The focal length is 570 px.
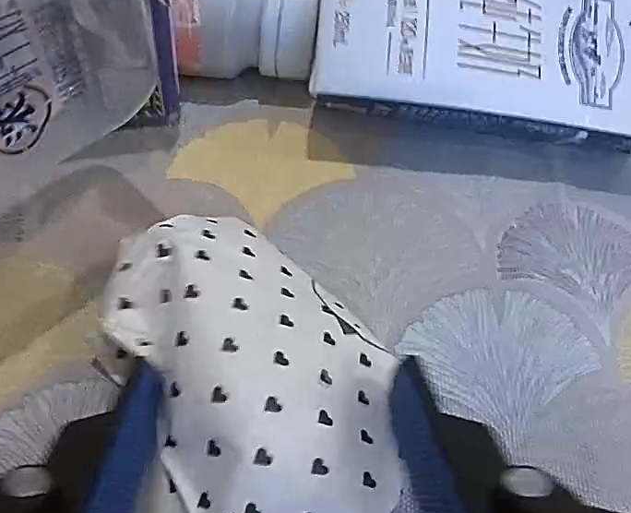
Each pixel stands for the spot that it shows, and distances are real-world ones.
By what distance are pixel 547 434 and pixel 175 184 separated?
125 millimetres

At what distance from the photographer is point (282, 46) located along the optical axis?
0.182 meters

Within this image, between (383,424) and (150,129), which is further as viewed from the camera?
(150,129)

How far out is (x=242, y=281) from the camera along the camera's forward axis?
122 mm

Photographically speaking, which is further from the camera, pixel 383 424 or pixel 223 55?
pixel 223 55

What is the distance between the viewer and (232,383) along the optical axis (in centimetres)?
10.7

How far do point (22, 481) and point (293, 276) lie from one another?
76 millimetres

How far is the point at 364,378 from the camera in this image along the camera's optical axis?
120mm

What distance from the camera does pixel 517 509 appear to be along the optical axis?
0.244ft

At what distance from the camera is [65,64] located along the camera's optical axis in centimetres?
10.8

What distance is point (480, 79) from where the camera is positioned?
0.162m

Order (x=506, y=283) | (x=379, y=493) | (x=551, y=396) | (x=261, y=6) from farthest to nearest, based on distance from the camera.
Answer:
(x=261, y=6) > (x=506, y=283) > (x=551, y=396) > (x=379, y=493)

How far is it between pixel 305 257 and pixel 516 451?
75 millimetres

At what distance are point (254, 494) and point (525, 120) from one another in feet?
0.436

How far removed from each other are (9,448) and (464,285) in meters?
0.123

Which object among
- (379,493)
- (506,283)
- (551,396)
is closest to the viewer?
(379,493)

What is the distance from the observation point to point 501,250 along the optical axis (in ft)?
0.525

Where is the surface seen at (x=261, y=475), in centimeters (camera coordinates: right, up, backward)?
(-1.0, -4.1, -9.9)

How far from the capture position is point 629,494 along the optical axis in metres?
0.114

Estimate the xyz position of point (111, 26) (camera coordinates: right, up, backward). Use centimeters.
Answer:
(-4.4, 5.0, -11.2)

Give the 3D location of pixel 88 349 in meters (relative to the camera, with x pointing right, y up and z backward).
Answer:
(-0.056, -0.023, -0.132)

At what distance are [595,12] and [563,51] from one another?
0.020 meters
